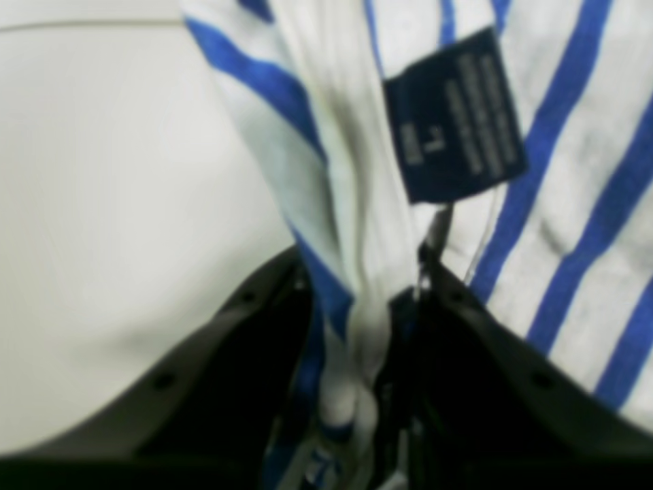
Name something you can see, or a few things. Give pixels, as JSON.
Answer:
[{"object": "navy neck tag", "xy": [454, 118]}]

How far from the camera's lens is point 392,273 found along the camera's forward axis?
92mm

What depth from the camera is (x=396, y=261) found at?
0.302 feet

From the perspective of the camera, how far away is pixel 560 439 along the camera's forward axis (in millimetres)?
47

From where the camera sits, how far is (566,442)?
4.6cm
